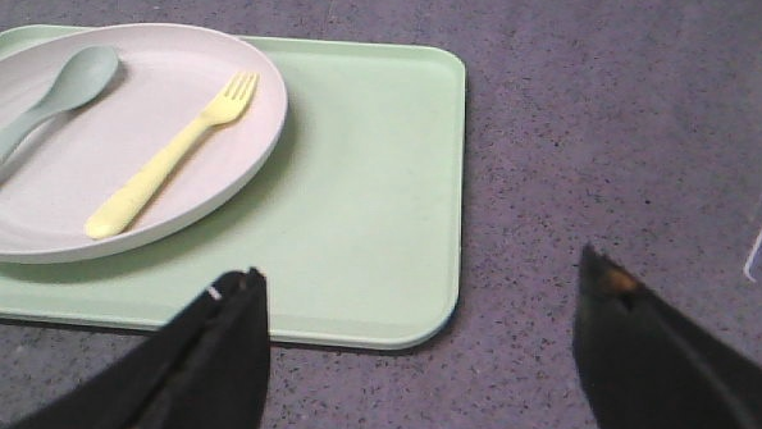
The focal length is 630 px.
From where this photo was taken, how far away is the large round off-white plate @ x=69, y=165? Tell me briefly.
15.7 in.

How far apart are the fingertips and the spoon? Tell me briefly.
Close to 16.3 in.

How far ahead of the fingertips, along the approach axis, is the tray @ x=348, y=217? Tell me briefly.
Estimated 9.1 in.

Tell me whether the jaws would still fall short of the fork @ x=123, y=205 once pushed 5 in along their axis. Answer yes or no.
Yes

Is the large round off-white plate to the gripper's left or to its right? Tell me briefly.
Left, judging by the image.

